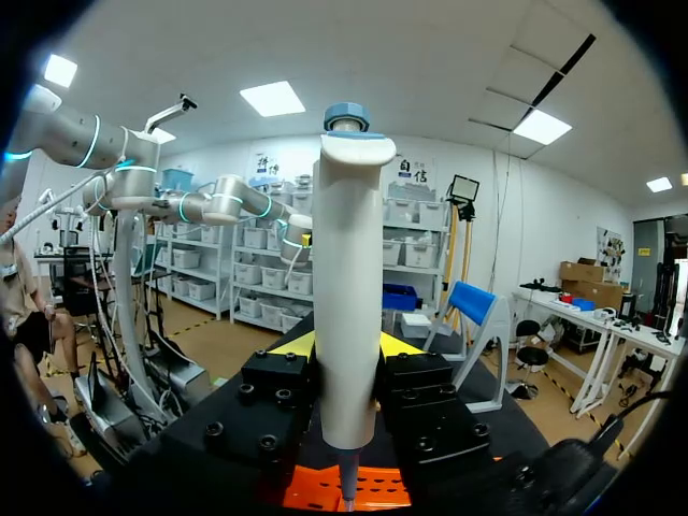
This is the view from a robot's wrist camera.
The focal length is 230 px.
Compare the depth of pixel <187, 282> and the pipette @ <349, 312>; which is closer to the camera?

The pipette @ <349, 312>, I think.

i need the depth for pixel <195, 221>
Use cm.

It's roughly 74.8cm from the lens.

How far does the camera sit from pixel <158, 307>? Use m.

Pixel <158, 307> sits about 1.279m away.

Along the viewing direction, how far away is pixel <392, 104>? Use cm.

The depth is 202.4cm.

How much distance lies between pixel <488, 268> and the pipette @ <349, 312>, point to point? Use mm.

Straight line: 2984mm.

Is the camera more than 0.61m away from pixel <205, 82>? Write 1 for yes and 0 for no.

1

